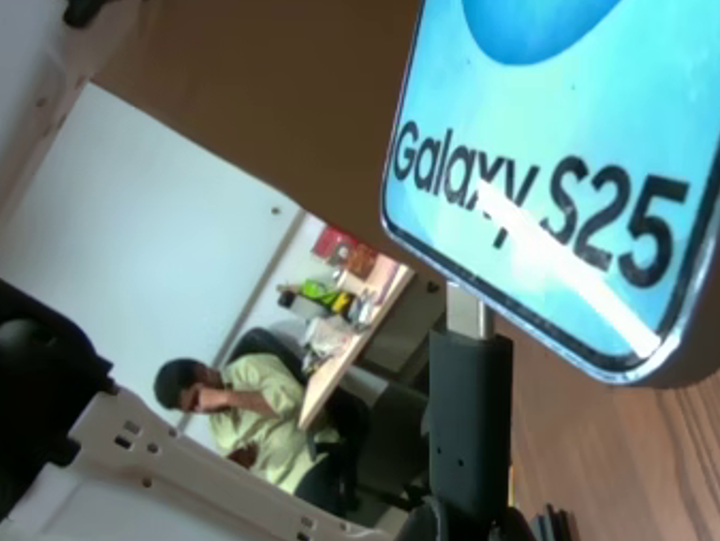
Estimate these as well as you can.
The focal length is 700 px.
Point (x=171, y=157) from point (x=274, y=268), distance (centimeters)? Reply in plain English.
Point (x=274, y=268) lies at a distance from point (x=171, y=157) of about 56.0cm.
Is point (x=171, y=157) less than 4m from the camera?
yes
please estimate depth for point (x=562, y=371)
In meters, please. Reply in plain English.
Along the camera's viewing axis, point (x=562, y=371) is 0.676m out.
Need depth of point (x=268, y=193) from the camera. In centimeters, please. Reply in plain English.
The camera is separated from point (x=268, y=193) by 275.5cm.
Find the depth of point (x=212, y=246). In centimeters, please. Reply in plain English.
In this image, the depth of point (x=212, y=246) is roughly 284.1cm.
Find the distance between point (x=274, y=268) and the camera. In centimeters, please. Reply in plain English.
The distance between the lens and point (x=274, y=268) is 284.8cm.
